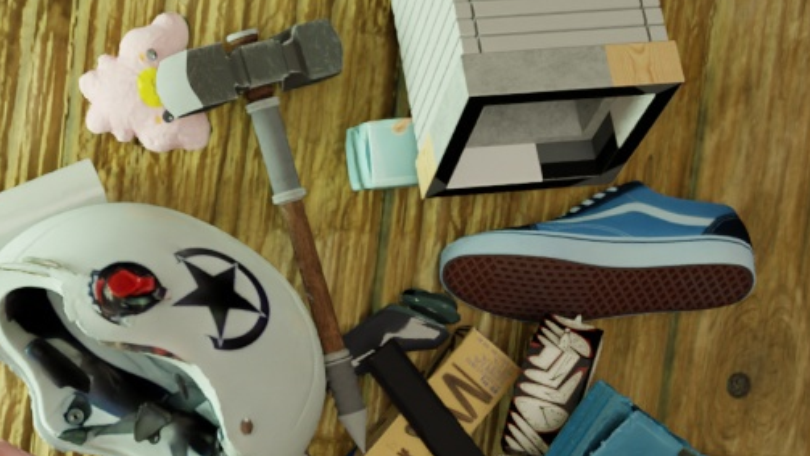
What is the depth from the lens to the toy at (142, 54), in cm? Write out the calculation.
Edges: (161, 13), (161, 153)
Actual size parallel to the image plane: about 10.4 cm
Size in pixels = 153 - 13 = 140 px
Focal length: about 1480 px
Distance = focal length * actual size / size in pixels = 1480 * 10.4 / 140 = 109.9 cm
